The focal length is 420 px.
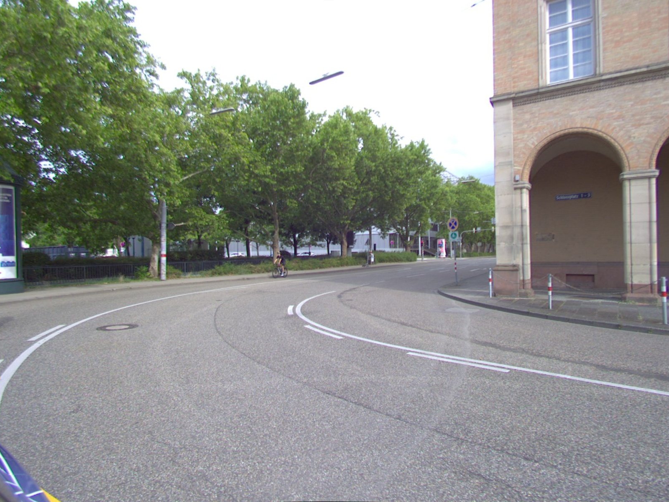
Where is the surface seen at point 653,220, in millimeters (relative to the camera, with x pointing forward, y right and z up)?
(10842, 8244, 772)

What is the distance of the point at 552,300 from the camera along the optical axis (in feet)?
38.6

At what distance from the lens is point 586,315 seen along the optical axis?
915 centimetres

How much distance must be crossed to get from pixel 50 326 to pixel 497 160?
40.9 ft

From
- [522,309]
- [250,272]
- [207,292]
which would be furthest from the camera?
[250,272]

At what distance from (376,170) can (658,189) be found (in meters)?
28.4

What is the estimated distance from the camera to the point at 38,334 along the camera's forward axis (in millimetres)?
7883

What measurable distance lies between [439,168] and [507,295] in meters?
50.8

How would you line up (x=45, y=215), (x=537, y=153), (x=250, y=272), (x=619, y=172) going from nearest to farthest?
1. (x=537, y=153)
2. (x=619, y=172)
3. (x=45, y=215)
4. (x=250, y=272)

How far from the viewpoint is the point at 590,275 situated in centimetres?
1431

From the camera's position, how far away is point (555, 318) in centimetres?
949

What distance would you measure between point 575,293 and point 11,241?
19.9 metres

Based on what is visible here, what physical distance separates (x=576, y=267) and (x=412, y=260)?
46450 mm

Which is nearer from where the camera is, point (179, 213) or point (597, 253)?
point (597, 253)

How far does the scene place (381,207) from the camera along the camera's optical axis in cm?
4585

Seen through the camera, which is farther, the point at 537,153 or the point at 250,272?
the point at 250,272

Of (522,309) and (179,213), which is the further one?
(179,213)

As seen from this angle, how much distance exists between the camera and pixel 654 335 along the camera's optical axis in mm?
7612

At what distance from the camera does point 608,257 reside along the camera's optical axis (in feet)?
45.9

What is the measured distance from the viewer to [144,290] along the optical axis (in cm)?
1903

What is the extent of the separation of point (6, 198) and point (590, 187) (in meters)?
20.9

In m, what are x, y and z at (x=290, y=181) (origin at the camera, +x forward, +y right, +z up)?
(30.66, -3.22, 4.97)

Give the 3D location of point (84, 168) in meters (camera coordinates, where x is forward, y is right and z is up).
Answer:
(21.64, -13.04, 4.19)
